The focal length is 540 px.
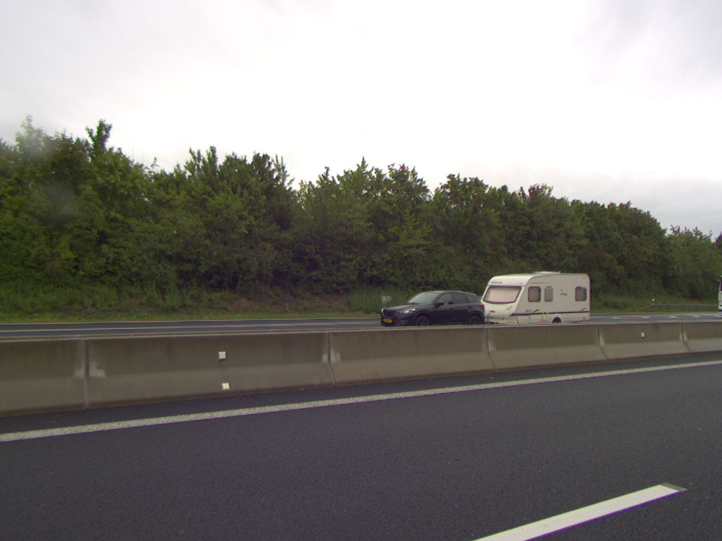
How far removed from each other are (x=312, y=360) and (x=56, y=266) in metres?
24.5

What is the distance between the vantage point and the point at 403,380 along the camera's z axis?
8.78m

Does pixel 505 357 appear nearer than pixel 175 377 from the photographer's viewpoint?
No

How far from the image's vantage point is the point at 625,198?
74229 mm

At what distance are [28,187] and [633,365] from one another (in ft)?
105

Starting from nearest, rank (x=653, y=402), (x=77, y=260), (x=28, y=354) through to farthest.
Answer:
1. (x=28, y=354)
2. (x=653, y=402)
3. (x=77, y=260)

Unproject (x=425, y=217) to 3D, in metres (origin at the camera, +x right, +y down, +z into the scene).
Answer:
(5.57, -4.46, 47.99)

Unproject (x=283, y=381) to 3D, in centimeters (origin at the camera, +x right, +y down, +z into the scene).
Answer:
(-113, 156, 782)

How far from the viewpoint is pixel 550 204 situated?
62045 millimetres

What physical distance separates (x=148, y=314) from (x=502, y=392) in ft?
78.0

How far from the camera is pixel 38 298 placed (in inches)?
1020

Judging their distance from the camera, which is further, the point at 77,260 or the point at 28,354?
the point at 77,260

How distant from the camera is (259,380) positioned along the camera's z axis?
760 cm

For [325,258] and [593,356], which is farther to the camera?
[325,258]

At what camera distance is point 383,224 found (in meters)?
45.4

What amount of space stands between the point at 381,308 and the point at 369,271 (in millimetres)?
4009

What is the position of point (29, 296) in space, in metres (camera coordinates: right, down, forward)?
(-16.39, 1.24, 25.75)

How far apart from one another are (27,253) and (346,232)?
23.9 metres

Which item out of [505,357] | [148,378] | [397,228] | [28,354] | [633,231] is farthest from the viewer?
[633,231]

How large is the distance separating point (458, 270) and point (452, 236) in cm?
638

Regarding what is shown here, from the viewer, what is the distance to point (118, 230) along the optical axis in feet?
99.7

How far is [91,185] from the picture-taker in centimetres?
3102

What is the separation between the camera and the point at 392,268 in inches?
1705
